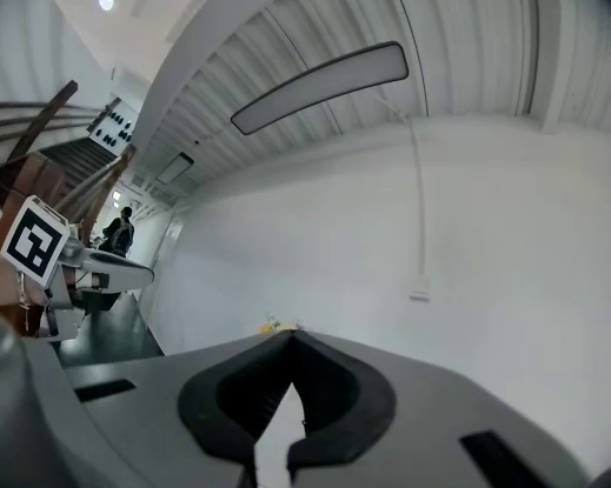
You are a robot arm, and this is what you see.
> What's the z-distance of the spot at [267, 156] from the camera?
Roughly 1.914m.
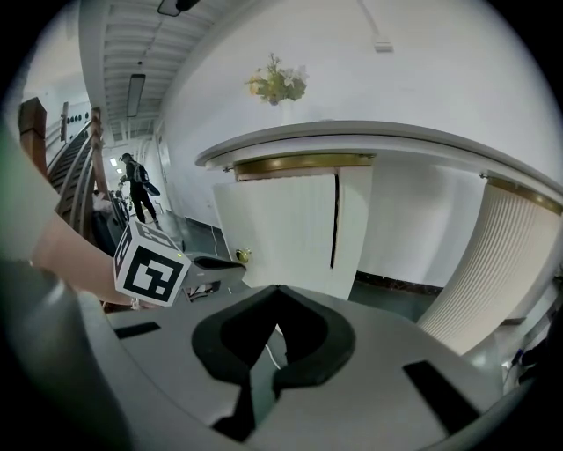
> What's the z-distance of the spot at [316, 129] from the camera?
Roughly 0.115m.
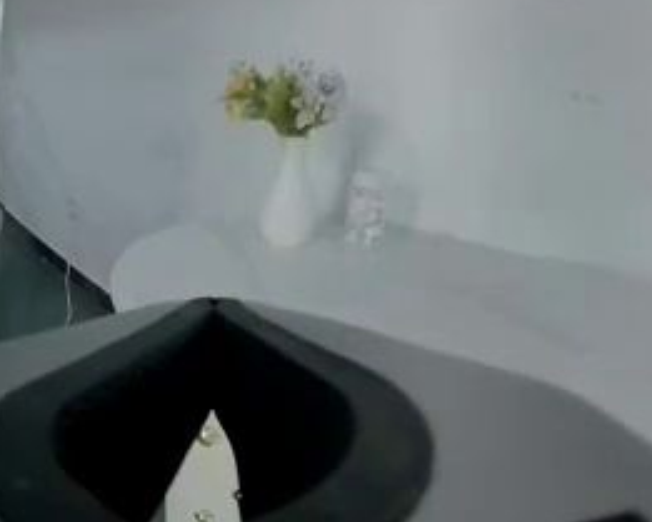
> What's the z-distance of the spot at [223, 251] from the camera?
Roughly 0.653m.
